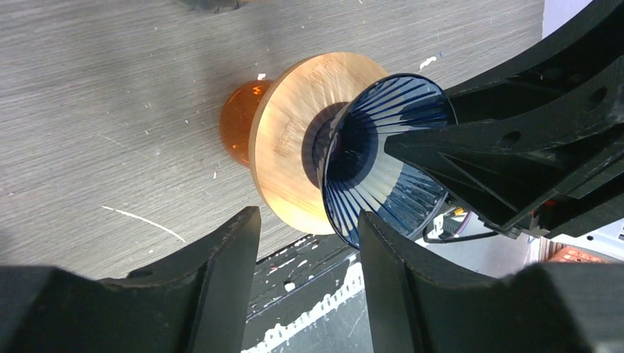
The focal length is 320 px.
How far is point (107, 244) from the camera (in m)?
0.280
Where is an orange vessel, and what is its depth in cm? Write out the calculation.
Location: (238, 125)
Endpoints: (229, 155), (251, 82)
Size in the image = √((251 − 229)² + (155 − 82)²) = 76 px
Physical size ≈ 7.4 cm
Distance from the camera = focal length × physical size / size in the image = 320 × 7.4 / 76 = 31.2 cm
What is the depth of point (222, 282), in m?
0.091
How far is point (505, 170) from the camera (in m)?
0.153
